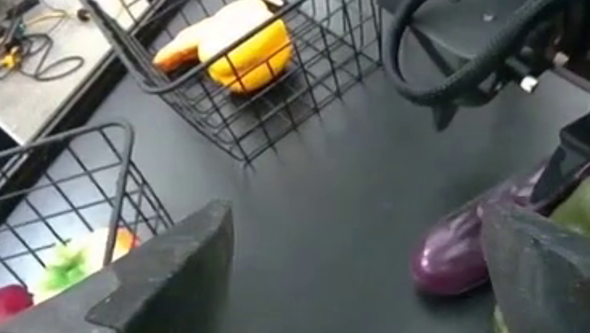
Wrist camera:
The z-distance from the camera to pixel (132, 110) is 564 mm.
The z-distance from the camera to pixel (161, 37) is 637 mm.
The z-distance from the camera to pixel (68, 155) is 551 mm.
